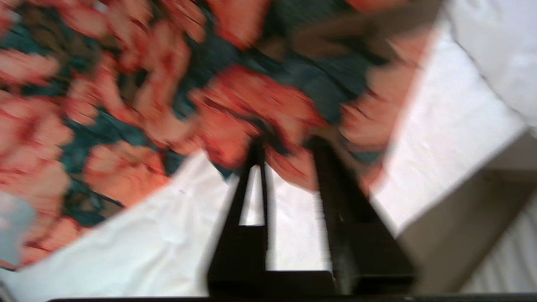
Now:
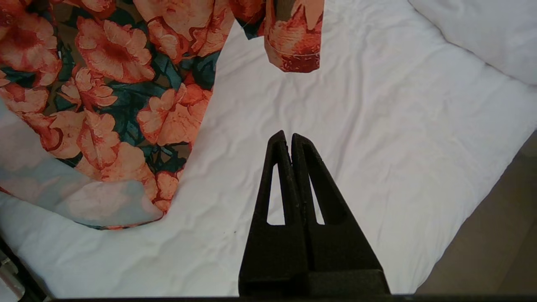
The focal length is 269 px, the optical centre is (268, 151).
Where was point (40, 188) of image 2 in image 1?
out of view
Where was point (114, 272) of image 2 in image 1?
[35, 210]
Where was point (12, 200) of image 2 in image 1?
out of view
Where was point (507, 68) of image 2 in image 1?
[499, 86]
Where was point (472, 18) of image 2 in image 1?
[489, 23]
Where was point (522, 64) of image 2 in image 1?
[514, 86]
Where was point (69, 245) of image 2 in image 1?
out of view
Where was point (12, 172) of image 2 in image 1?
out of view
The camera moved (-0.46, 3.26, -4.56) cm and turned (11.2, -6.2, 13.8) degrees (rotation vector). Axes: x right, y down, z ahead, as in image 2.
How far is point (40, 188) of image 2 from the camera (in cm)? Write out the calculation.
Match in image 1: out of view, so can't triangulate
Depth by eye ≈ 40.3 cm
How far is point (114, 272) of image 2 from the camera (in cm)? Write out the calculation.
Match in image 1: (35, 210)
Lens distortion: small
Without the rotation = (35, 210) rotated by (-11.2, 6.2, -13.8) degrees = (92, 313)
Parallax in y = 313 - 272 = 41 px
Pixels from centre = 313 - 151 = 162 px
Depth = (focal length × move down - pixels from centre × move ahead) / parallax = (269 × 3.26 - 162 × (-4.56)) / 41 = (876.94 - (-738.72)) / 41 = 1615.66 / 41 = 39.4 cm
